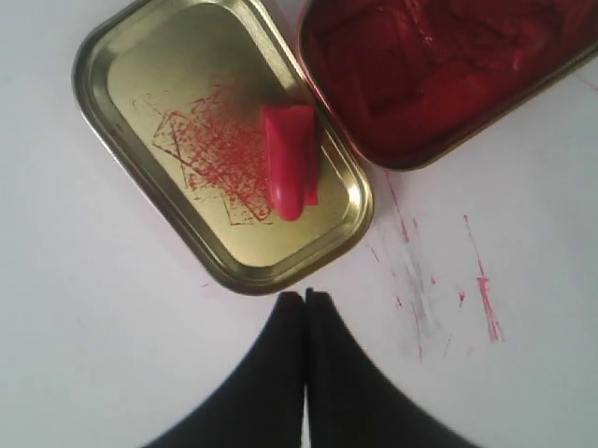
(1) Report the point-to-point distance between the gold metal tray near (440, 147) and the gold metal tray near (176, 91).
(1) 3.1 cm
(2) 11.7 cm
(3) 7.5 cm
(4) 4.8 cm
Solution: 2
